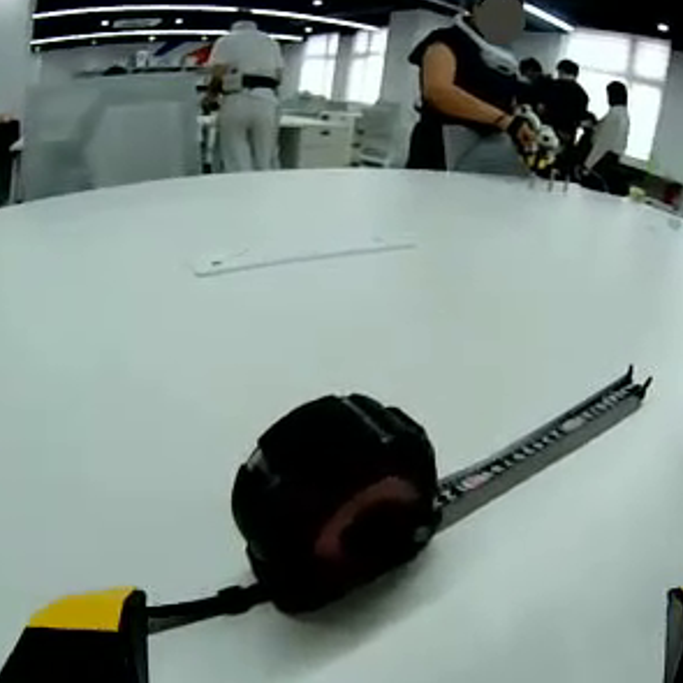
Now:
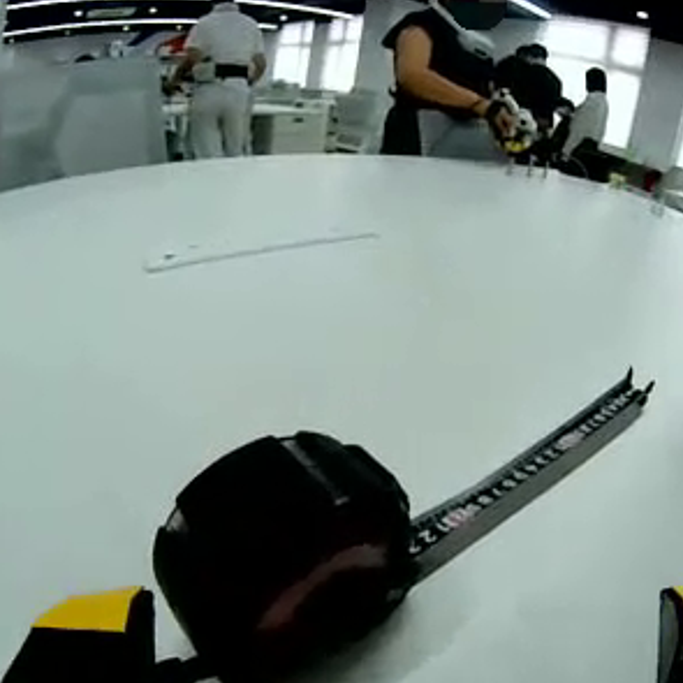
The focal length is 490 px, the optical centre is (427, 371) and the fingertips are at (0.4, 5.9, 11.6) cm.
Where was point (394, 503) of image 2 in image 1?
[425, 450]
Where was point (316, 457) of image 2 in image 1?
[365, 410]
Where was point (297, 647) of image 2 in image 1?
[342, 569]
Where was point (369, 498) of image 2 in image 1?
[407, 442]
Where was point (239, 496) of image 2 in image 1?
[306, 439]
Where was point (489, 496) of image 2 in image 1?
[501, 466]
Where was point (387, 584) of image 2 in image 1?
[417, 522]
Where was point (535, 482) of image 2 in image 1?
[541, 457]
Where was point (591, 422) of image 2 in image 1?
[593, 410]
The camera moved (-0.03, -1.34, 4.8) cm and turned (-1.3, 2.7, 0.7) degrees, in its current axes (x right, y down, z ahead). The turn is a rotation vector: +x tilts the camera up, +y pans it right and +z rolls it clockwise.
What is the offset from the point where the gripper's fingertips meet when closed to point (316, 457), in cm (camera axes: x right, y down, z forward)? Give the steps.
Match in image 1: (365, 410)
Lens distortion: small
Without the rotation = (365, 410) rotated by (1.3, -2.7, -0.7) degrees = (342, 400)
Disparity in y = 400 - 457 = -57 px
Pixels from centre = 400 - 371 = 29 px
Depth = (focal length × move down - pixels from centre × move ahead) / disparity = (490 × (-1.34) - 29 × 4.8) / (-57) = (-656.6 - 139.2) / (-57) = -795.8 / (-57) = 14.0 cm
Right of the camera = (x - centre x) × depth / focal length = (316 - 427) × 14.0 / 490 = -3.2 cm
Down from the camera = (y - centre y) × depth / focal length = (457 - 371) × 14.0 / 490 = 2.5 cm
Offset = (right, down, depth) - fingertips = (-3.2, 2.5, 14.0) - (0.4, 5.9, 11.6) = (-3.6, -3.4, 2.4) cm
Would the fingertips close on that exact spot? no
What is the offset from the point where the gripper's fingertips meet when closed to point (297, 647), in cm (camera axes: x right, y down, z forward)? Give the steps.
Match in image 1: (342, 569)
Lens distortion: too large to triangulate
Depth by eye ≈ 13.7 cm
Right of the camera ≈ -4.2 cm
Down from the camera ≈ 8.9 cm
Offset = (right, down, depth) - fingertips = (-4.2, 8.9, 13.7) - (0.4, 5.9, 11.6) = (-4.6, 3.0, 2.1) cm
Would the fingertips close on that exact spot? no
